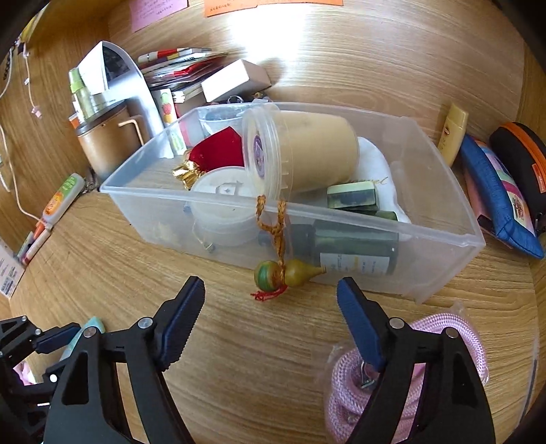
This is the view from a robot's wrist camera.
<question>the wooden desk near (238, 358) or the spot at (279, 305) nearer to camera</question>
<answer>the wooden desk near (238, 358)</answer>
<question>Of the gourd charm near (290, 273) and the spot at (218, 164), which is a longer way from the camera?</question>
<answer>the spot at (218, 164)</answer>
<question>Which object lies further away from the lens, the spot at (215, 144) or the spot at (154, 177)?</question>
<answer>the spot at (215, 144)</answer>
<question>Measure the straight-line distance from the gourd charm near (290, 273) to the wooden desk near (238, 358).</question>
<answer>6.6 centimeters</answer>
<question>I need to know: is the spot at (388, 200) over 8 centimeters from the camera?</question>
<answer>yes</answer>
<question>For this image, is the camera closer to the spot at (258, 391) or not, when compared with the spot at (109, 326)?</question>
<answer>yes</answer>
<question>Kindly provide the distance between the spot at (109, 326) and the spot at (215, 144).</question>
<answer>21.1 centimeters</answer>
